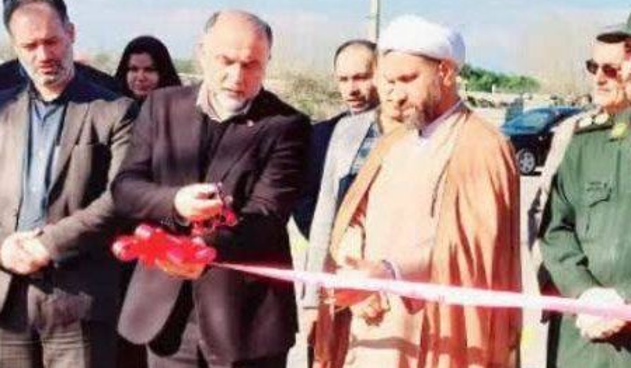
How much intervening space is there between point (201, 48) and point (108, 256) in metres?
0.89

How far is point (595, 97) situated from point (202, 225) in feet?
5.17

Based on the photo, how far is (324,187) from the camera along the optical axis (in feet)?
17.1

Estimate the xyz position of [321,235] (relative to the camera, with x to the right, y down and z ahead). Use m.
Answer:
(0.03, 0.20, 5.00)

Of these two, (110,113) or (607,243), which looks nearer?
(607,243)

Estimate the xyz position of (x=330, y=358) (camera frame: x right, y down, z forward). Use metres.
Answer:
(0.05, 0.58, 4.21)

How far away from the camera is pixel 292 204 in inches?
175

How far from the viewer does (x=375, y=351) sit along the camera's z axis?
401 centimetres

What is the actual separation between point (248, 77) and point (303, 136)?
0.96 ft

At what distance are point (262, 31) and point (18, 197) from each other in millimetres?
1106

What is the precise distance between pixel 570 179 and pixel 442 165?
425mm

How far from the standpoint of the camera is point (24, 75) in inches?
212

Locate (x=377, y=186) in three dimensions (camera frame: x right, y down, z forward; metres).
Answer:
(0.20, 0.01, 4.17)

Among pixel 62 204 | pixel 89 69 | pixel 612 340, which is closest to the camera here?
pixel 612 340

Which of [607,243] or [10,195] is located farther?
[10,195]

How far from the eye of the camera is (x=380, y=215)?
13.5 ft

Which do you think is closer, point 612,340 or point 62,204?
point 612,340

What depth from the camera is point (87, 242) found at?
15.0ft

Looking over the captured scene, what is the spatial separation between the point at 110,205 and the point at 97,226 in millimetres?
87

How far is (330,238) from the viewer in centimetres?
477

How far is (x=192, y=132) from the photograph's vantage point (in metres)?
4.42

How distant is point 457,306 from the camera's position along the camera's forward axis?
3.92 m

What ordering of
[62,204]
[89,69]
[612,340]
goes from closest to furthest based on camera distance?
[612,340] → [62,204] → [89,69]
